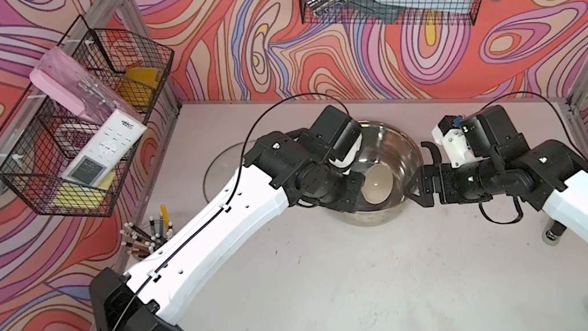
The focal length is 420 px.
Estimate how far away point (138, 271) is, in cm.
43.1
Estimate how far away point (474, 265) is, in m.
0.92
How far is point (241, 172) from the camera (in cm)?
49.1
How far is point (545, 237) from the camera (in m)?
0.95
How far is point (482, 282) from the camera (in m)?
0.90
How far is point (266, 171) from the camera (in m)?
0.50
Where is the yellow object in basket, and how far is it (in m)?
(137, 84), 0.792 m
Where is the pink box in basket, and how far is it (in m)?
(63, 76), 0.685 m
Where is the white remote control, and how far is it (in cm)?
(113, 139), 69.3 cm
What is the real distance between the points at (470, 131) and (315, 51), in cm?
64.0
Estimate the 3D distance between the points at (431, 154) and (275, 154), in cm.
52.9
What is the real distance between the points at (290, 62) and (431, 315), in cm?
73.0
